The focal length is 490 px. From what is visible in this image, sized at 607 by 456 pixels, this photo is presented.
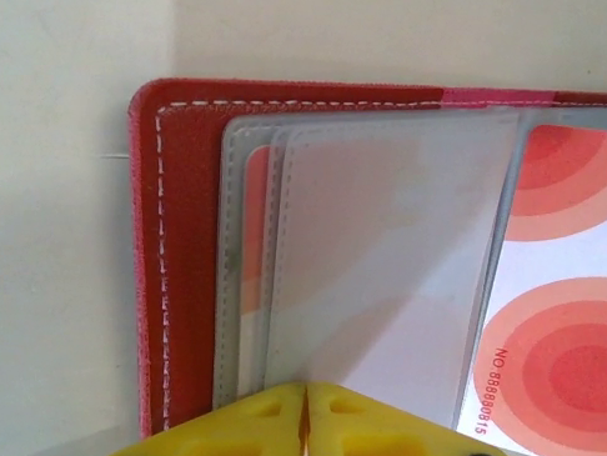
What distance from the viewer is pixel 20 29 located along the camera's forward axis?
5.7 cm

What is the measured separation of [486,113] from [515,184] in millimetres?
21

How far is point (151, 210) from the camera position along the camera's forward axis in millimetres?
67

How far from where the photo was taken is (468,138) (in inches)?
3.89

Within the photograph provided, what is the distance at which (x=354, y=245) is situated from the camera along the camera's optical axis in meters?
0.089

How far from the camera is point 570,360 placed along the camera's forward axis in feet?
0.389

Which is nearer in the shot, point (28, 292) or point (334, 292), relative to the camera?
point (28, 292)

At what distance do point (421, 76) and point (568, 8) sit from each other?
1.93 inches

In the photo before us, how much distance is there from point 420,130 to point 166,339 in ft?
0.187

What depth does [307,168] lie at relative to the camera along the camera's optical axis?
3.09 inches

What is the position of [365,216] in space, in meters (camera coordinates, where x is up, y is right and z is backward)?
(0.002, 0.011, -0.088)

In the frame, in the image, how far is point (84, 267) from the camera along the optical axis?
7.0 cm

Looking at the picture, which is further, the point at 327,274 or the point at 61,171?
the point at 327,274

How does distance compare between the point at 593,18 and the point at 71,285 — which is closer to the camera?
the point at 71,285

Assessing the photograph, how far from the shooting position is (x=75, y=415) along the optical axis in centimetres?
7.7

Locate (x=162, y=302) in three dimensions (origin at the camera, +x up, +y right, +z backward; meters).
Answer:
(-0.011, -0.021, -0.073)

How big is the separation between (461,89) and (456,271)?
40mm
